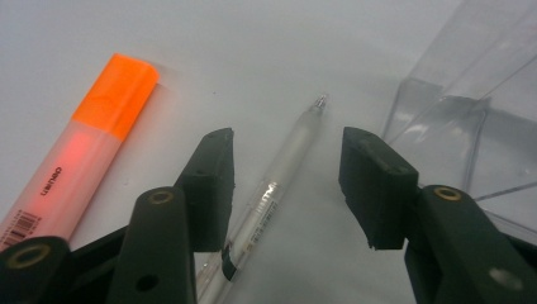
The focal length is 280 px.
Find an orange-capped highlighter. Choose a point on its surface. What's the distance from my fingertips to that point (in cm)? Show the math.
Where the fingertips would meet: pixel (289, 173), depth: about 11.2 cm
Orange-capped highlighter: pixel (81, 171), depth: about 11.6 cm
Ahead = object depth - fingertip depth = 11.6 - 11.2 = 0.4 cm
Right of the fingertips: about -8.8 cm
Down from the fingertips: about 0.0 cm
Distance = sqrt(ahead^2 + right^2 + down^2) = sqrt(0.4^2 + (-8.8)^2 + 0.0^2) = 8.8 cm
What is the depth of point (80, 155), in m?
0.118
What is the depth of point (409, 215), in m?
0.075
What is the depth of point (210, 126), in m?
0.139
